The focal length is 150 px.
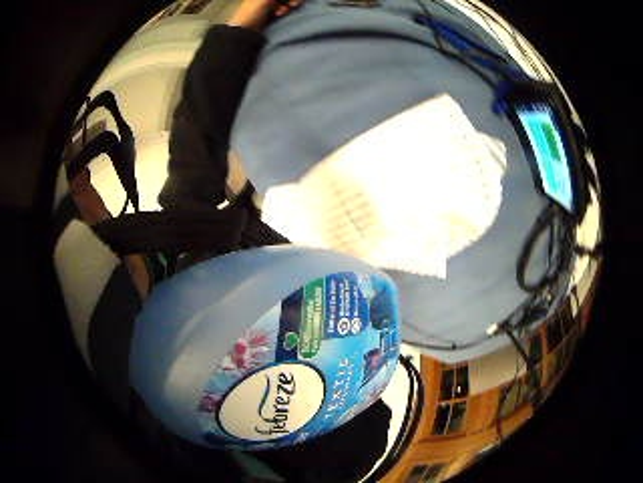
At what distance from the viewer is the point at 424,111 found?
0.098 m

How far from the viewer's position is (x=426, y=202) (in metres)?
0.133

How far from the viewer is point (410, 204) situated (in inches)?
5.53
